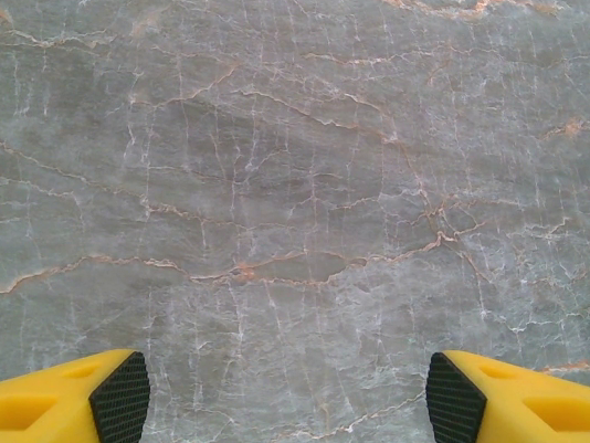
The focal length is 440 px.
farthest of the point at (30,354) and the point at (526,20):
The point at (526,20).
the point at (103,33) camera distance:
22 cm.
measured depth of the point at (575,115):
33 cm.
depth at the point at (264,371):
22 cm.
the point at (109,289) depth value:
20 cm.
the point at (220,303) camera distance:
22 cm.
